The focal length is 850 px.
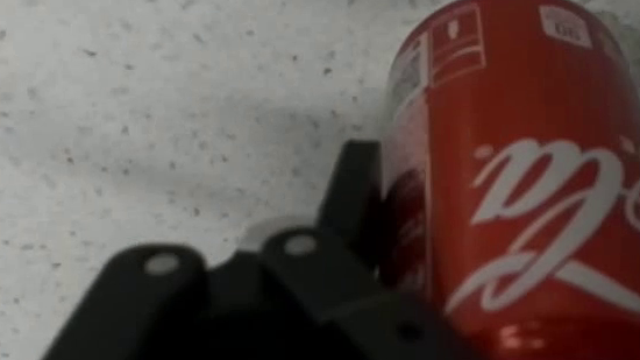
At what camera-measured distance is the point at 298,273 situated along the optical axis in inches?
4.51

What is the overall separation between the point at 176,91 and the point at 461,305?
0.382ft

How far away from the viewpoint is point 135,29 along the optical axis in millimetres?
208

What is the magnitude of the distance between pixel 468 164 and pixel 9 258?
17.2 cm

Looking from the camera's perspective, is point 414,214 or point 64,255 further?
point 64,255

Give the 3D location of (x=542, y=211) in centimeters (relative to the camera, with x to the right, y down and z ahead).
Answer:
(3.5, 0.5, 13.2)

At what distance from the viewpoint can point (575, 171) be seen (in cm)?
13.7

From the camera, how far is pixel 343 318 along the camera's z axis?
9.8 cm

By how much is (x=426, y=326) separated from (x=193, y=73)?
13.4 cm

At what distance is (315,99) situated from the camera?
216mm

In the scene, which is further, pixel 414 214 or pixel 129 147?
pixel 129 147

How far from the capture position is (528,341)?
11.9 cm

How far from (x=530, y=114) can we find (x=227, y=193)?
11.4 cm

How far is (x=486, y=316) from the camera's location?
12.3 centimetres

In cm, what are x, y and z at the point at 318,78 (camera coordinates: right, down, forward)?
(0.0, -2.5, 21.1)

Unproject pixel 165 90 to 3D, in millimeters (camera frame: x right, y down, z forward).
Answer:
(-39, -23, 219)

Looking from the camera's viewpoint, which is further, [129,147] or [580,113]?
[129,147]

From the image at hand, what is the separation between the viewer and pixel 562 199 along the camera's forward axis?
133 millimetres

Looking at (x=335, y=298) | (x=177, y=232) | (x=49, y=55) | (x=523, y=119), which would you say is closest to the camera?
(x=335, y=298)

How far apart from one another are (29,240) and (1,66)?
0.203ft

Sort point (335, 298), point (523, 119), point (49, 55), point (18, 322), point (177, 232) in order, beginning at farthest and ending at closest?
point (18, 322) → point (177, 232) → point (49, 55) → point (523, 119) → point (335, 298)

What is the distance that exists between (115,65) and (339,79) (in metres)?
0.057

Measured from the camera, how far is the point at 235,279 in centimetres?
12.3
